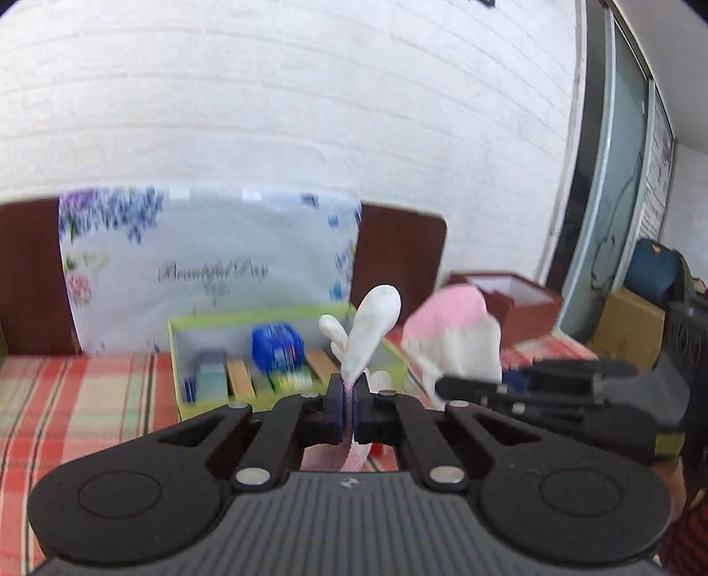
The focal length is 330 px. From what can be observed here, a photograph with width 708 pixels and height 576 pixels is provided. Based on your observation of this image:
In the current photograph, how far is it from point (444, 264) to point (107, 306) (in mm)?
663

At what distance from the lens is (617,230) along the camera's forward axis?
1.167 metres

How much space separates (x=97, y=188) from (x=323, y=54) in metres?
0.394

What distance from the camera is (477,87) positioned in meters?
0.558

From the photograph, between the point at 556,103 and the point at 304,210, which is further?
the point at 556,103

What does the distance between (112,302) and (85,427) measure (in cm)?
19.3

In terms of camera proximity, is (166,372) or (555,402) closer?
(555,402)

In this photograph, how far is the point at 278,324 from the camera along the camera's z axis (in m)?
0.455

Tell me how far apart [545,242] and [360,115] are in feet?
2.417

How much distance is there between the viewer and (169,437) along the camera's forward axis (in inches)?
2.77

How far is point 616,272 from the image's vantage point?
52.88 inches

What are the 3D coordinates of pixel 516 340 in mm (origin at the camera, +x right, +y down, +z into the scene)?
(367, 90, 657)

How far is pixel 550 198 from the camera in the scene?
0.824 m

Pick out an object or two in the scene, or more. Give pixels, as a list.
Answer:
- white-and-pink glove (374, 324)

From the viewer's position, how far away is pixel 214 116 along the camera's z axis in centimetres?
38.9

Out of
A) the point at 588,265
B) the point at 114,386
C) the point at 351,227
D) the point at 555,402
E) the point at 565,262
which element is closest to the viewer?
the point at 555,402

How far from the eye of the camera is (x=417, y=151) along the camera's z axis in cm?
56.5

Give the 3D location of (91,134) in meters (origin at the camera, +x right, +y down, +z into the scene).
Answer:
(-0.360, -0.231, 0.309)
